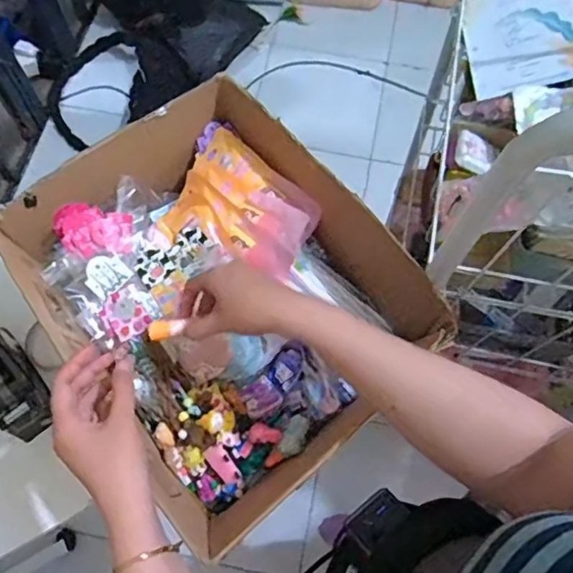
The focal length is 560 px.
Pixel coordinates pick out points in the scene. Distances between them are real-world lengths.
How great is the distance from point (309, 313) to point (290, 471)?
0.247 m

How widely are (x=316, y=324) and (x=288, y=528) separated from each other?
1023 mm

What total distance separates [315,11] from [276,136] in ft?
4.874

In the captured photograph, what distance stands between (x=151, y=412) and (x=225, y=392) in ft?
0.279

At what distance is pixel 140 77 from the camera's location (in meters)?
1.743

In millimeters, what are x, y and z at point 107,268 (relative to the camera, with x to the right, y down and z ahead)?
(-208, -21, 652)

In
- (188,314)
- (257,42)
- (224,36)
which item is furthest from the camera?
(257,42)

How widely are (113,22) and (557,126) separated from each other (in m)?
1.827

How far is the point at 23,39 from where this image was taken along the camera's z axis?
1.742m

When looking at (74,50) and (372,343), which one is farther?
(74,50)

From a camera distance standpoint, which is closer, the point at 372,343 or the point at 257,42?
the point at 372,343

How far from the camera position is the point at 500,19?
0.695 metres

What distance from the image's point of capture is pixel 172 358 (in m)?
0.653

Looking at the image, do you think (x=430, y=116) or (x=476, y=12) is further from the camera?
(x=430, y=116)

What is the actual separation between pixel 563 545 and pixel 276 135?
0.501 m

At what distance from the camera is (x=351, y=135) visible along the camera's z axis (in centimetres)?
177.7

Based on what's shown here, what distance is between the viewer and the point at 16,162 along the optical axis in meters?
1.669

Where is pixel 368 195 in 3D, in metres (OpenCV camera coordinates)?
(0.262, -0.289, 1.781)

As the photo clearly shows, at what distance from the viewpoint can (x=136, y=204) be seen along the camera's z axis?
2.280 feet

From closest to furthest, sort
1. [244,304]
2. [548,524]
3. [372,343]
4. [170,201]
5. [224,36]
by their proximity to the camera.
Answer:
[548,524], [372,343], [244,304], [170,201], [224,36]

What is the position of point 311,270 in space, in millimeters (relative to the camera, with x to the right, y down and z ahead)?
(30, -20, 682)

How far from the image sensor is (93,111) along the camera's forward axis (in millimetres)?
1776

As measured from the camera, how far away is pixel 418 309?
0.599 m
